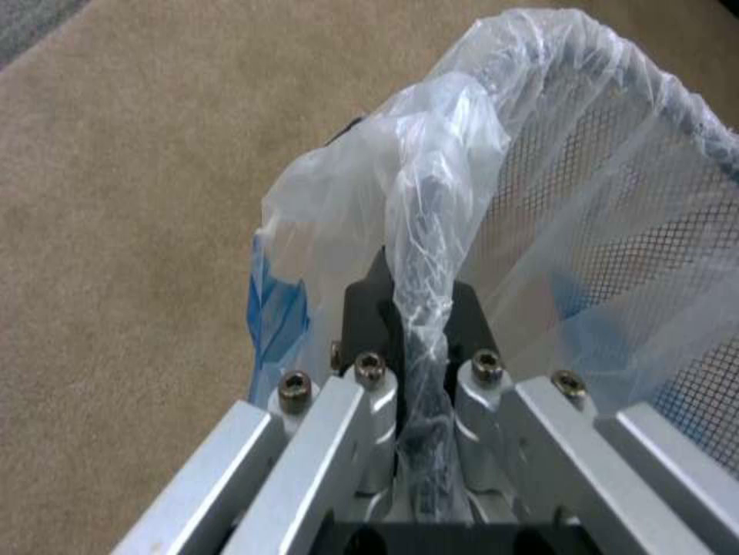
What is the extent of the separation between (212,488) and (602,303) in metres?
0.222

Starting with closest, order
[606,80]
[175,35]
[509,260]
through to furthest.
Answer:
[606,80]
[509,260]
[175,35]

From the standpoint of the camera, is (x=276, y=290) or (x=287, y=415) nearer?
(x=287, y=415)

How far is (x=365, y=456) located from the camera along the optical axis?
0.089 meters

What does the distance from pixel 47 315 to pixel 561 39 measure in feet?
1.498

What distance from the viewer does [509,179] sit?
18.1 cm

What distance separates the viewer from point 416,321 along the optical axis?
0.102 meters

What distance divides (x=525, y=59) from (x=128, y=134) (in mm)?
468

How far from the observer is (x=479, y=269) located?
0.217 metres

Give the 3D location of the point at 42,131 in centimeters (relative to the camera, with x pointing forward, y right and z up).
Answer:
(41.3, -36.5, 12.3)

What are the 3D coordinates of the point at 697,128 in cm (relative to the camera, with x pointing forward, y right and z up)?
(16.2, 14.5, 4.9)

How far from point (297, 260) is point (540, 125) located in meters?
0.117

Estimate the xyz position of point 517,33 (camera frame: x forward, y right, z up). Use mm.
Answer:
(131, 53, 65)

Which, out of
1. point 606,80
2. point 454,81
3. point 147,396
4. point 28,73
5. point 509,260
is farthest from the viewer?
point 28,73

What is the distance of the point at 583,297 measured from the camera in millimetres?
220

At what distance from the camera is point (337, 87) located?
1.851 ft

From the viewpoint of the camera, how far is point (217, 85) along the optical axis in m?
0.501

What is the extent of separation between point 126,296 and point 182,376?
0.088 meters

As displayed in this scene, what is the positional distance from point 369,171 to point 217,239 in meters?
0.355

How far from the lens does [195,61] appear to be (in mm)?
502

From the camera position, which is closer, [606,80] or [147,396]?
[606,80]

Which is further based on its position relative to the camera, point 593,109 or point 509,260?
point 509,260

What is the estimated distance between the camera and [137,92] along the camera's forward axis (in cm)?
46.2
